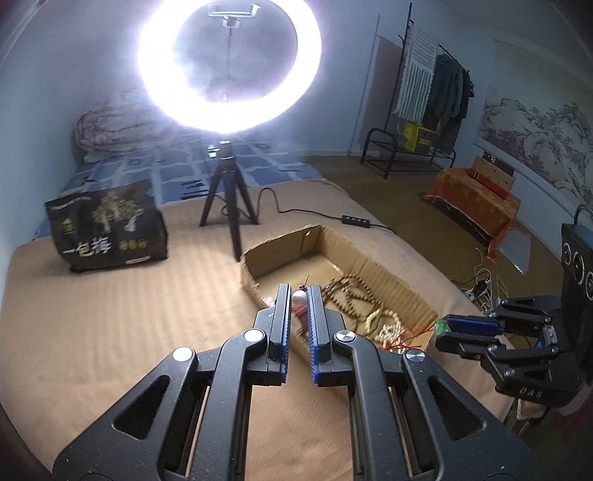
When you look at this photo, can you tell me which of the two, the black tripod at (228, 192) or pixel (174, 202), is positioned farther away from the camera that took it? Reply in plain English.
Pixel (174, 202) is deeper.
Would you say pixel (371, 177) or pixel (242, 61) is farther from the camera? Reply in plain English.
It would be pixel (371, 177).
What distance is the black printed bag at (106, 229) from the camera at? Roughly is fine. Reply in plain English.
0.28 meters.
Tell me the distance from the camera to pixel (417, 72). Roughly is fine. Reply in plain English.
Depth: 1.41 meters.
Depth to pixel (106, 275), please. Roughly is fine. Reply in plain English.
I'd say 0.30 meters.
How far away from the viewer does pixel (141, 207) sit? Roughly is fine. Reply in plain English.
0.30 meters from the camera.
